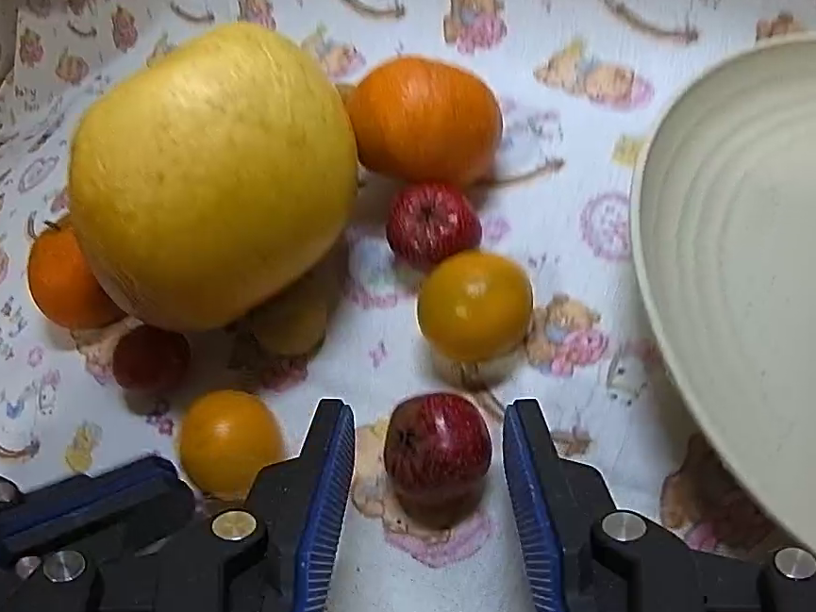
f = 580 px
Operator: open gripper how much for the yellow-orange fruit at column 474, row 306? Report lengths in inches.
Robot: 1.2 inches
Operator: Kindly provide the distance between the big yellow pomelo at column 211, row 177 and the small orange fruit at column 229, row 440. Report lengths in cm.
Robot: 6.3 centimetres
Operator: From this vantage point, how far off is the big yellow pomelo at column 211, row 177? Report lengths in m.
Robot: 0.121 metres
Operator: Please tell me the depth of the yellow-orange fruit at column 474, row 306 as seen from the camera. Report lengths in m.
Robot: 0.139 metres
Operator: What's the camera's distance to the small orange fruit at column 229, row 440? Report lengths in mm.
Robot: 131 millimetres
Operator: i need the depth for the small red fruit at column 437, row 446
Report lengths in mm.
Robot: 117 millimetres
